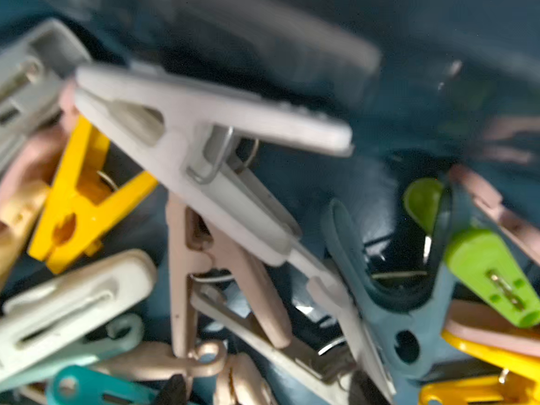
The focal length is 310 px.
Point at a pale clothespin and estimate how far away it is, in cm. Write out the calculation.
Location: (52, 313)
Edge pixels: (23, 291), (57, 350)
Size in pixels = √((57 − 23)² + (350 − 291)²) = 68 px
Physical size ≈ 1.8 cm
Distance from the camera = focal length × physical size / size in pixels = 310 × 1.8 / 68 = 8.2 cm
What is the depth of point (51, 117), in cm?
7.9
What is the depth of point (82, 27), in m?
0.075
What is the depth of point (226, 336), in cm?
10.2
